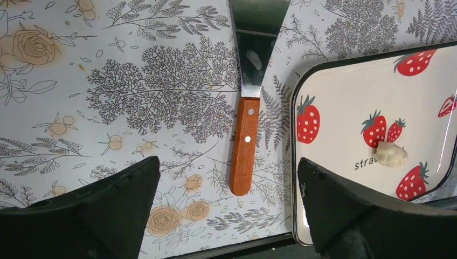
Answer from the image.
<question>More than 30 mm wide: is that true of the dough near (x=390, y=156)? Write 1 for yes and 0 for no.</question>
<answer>1</answer>
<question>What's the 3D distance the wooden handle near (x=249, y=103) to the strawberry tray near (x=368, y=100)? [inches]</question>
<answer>The distance is about 7.5 in.</answer>
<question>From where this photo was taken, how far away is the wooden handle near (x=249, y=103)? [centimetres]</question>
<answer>It's roughly 24.6 cm from the lens.</answer>
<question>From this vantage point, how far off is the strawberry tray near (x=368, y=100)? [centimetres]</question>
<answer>The camera is 32.2 cm from the strawberry tray near (x=368, y=100).</answer>
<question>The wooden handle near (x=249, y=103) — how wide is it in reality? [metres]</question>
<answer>It measures about 0.025 m.</answer>
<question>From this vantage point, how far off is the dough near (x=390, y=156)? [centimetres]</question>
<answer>Around 33.7 cm.</answer>
